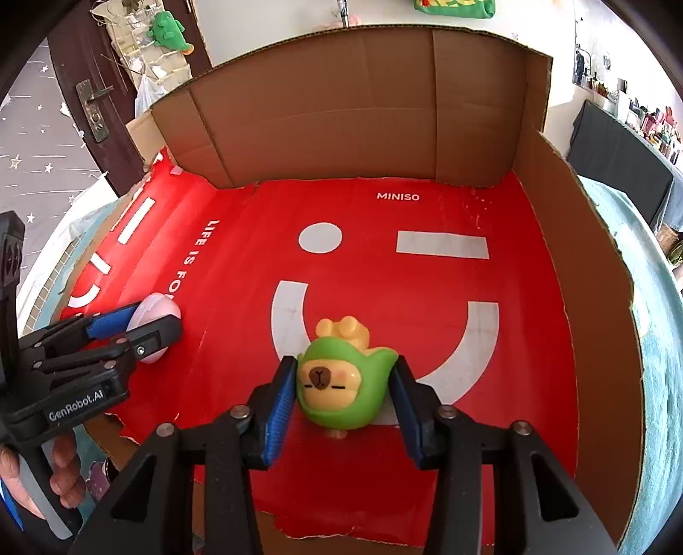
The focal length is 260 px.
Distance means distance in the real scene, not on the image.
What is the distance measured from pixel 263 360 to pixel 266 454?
8.4 cm

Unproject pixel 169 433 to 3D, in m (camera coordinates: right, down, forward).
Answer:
(-0.053, 0.042, 0.059)

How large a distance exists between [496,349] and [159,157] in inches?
13.35

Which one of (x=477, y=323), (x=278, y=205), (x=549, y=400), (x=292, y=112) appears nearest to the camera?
(x=549, y=400)

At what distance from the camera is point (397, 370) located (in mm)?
100

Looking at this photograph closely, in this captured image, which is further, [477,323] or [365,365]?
[477,323]

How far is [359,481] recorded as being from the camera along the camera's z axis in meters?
0.100

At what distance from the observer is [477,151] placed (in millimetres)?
166

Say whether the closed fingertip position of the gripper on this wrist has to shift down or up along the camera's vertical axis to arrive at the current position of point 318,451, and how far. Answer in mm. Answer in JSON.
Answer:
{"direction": "down", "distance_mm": 39}

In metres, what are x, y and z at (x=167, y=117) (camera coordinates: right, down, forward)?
(-0.184, -0.189, 0.179)

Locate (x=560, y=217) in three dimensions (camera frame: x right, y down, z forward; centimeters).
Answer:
(12.1, -4.4, 10.3)

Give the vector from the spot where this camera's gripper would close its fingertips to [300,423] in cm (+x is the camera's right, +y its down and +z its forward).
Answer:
(-2.2, 2.8, -0.8)

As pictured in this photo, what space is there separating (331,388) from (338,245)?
0.114m

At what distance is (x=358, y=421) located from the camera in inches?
3.67

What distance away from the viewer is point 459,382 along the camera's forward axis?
0.119 metres

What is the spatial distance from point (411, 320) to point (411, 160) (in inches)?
5.44

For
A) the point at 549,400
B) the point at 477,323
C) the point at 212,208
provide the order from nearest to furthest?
the point at 549,400 → the point at 477,323 → the point at 212,208

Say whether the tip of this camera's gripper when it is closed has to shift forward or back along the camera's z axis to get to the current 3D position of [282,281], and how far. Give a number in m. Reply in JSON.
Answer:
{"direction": "forward", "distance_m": 0.040}

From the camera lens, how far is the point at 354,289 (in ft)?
0.528

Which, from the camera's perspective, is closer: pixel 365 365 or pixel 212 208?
pixel 365 365

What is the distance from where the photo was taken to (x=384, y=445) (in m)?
0.109

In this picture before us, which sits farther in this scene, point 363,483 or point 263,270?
point 263,270

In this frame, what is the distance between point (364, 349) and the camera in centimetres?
10.5

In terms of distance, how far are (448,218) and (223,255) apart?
0.593 ft

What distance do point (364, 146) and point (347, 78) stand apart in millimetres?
62

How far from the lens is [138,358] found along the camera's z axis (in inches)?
4.56

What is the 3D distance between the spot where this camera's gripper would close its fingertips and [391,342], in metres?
0.029
